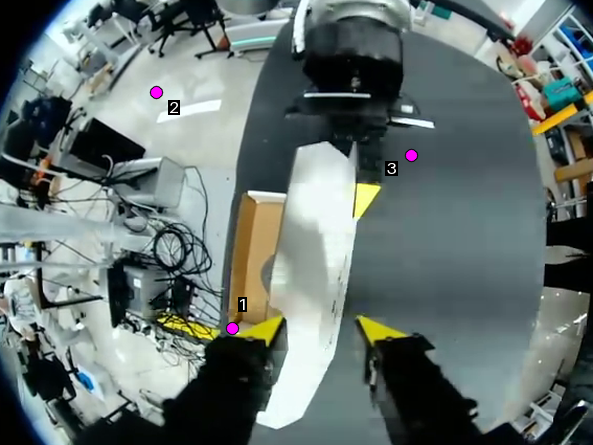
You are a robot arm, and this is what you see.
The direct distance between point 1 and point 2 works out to 80 inches.
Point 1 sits 11 inches from the camera.
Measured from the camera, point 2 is 54 inches away.
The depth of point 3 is 12 inches.
